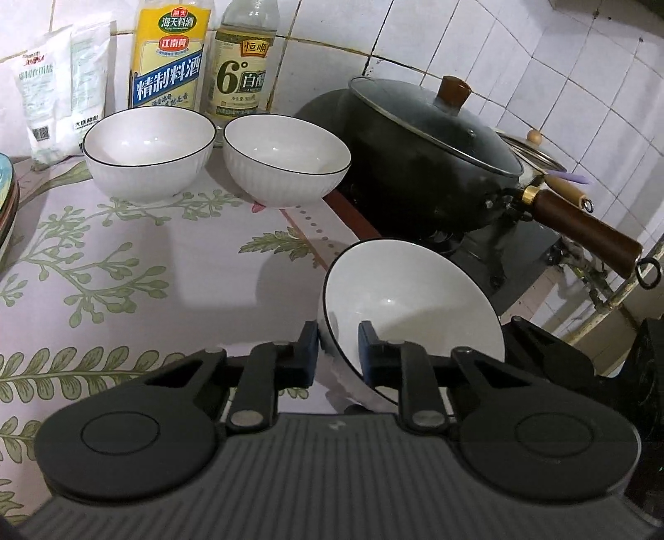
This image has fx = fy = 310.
What is the depth value of the floral cloth at (145, 270)?
1. 195 mm
2. 382 mm
=> 1
depth from camera for the black lidded pot at (428, 166)
1. 287 mm
2. 448 mm
=> 1
In terms of distance from the camera, by what margin does the spot at (317, 56) exceed the long wooden handle at (581, 229)?
1. 166 mm
2. 302 mm
=> 1
Tell me if the spot at (393, 181) is beyond 200 mm from the camera.
1. Yes
2. No
=> 1
Tell me if the spot at (308, 134) is farther away than the spot at (535, 48).
1. Yes
2. No
=> 2
For this image, determine the depth of the spot at (569, 249).
1. 247 mm
2. 649 mm
3. 400 mm
4. 1052 mm
=> 2
